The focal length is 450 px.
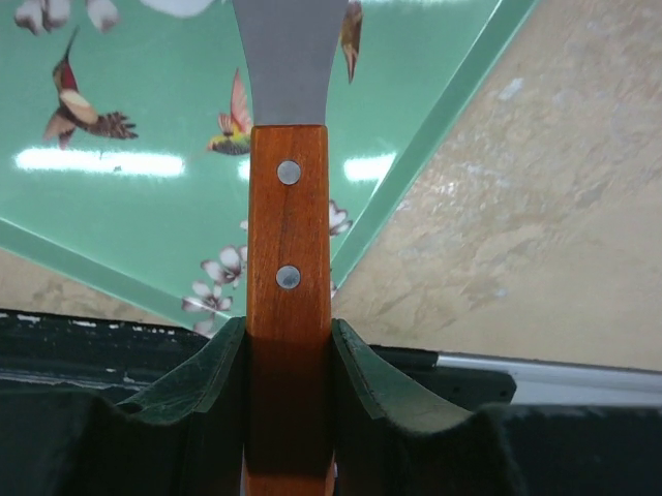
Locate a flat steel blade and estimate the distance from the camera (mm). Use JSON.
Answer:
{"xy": [289, 78], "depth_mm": 121}

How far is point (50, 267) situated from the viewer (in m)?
0.31

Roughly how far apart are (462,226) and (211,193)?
0.18 m

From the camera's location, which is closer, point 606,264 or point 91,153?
point 91,153

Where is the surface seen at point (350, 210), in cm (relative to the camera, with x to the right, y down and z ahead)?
(1.2, -2.6, 31.3)

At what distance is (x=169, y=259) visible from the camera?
32.2 centimetres

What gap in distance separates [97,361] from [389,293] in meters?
0.25

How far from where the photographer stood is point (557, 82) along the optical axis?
0.28 metres

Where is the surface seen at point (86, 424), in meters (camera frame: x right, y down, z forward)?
(-0.020, 0.015, 0.035)

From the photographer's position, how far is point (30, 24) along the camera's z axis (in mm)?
246

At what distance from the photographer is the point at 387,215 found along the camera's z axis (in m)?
0.31

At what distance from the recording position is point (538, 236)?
0.33 meters

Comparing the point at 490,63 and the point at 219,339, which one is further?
the point at 490,63

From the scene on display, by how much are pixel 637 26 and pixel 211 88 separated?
0.814ft

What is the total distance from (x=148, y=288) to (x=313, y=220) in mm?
246

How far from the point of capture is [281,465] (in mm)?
116

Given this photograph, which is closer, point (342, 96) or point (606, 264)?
point (342, 96)

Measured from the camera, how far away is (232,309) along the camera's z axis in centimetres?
34.3
